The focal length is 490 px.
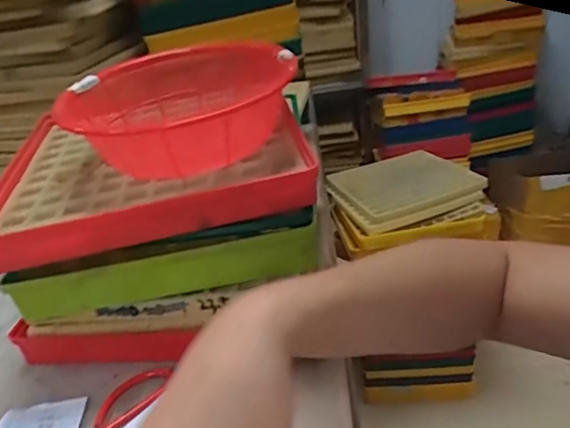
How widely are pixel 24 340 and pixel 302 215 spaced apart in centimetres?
28.1

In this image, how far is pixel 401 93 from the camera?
4.584 feet

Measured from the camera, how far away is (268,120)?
1.455 ft

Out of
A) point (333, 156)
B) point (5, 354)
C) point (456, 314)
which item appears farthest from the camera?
point (333, 156)

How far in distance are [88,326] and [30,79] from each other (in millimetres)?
571

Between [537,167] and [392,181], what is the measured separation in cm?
95.0

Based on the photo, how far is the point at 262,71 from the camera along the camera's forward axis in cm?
50.2

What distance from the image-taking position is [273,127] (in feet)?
1.493

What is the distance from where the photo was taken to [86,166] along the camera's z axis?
0.476m

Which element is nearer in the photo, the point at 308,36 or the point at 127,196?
the point at 127,196

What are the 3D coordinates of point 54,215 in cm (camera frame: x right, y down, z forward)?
(-18.9, 0.1, 40.5)

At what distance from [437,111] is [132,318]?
43.46 inches

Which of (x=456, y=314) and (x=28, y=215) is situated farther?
(x=28, y=215)

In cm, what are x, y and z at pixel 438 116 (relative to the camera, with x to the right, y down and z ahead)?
(41.4, -26.2, 133.3)

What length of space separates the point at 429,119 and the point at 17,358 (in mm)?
1164

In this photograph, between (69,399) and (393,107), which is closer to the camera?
(69,399)

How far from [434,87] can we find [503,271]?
42.68 inches

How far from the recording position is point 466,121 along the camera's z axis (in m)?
1.347

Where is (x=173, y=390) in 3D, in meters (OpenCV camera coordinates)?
(-0.048, 0.076, 0.214)

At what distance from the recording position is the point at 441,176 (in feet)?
3.324

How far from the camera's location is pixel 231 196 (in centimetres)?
37.1

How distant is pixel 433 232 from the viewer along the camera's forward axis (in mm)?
941

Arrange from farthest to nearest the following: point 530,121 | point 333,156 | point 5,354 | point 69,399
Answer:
point 333,156
point 530,121
point 5,354
point 69,399
